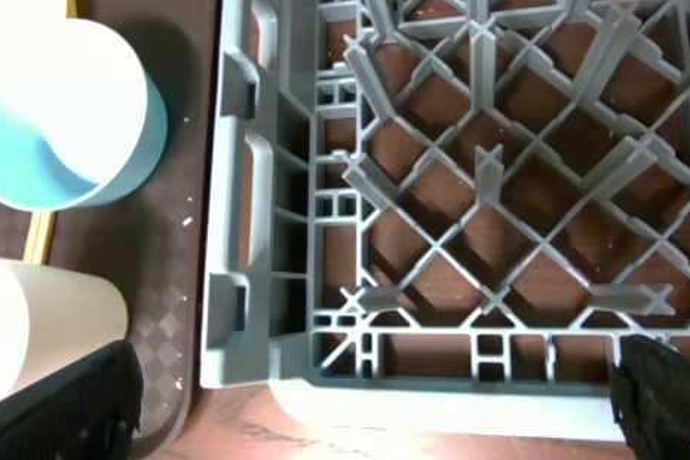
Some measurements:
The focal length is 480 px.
<question>Looking at the gripper, is the blue bowl at (55, 109) off to its left or its right?</question>
<answer>left</answer>
<question>Give me the depth of the blue bowl at (55, 109). [m]</question>
<answer>0.324m</answer>
